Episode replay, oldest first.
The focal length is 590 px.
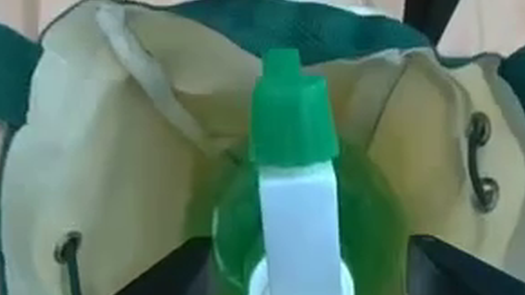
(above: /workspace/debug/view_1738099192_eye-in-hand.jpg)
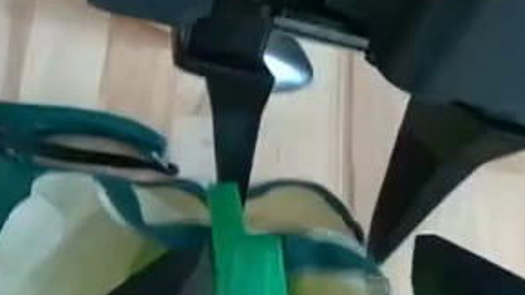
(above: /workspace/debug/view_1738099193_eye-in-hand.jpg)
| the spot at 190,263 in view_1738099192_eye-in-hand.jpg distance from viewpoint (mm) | 91 |
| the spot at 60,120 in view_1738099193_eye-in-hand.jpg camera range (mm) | 316 |
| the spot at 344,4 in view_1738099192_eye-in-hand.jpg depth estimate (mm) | 330 |
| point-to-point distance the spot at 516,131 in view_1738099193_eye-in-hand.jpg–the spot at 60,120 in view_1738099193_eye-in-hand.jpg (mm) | 228 |
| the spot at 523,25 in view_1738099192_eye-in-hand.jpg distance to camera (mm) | 318 |
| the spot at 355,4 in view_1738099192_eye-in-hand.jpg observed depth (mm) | 330 |
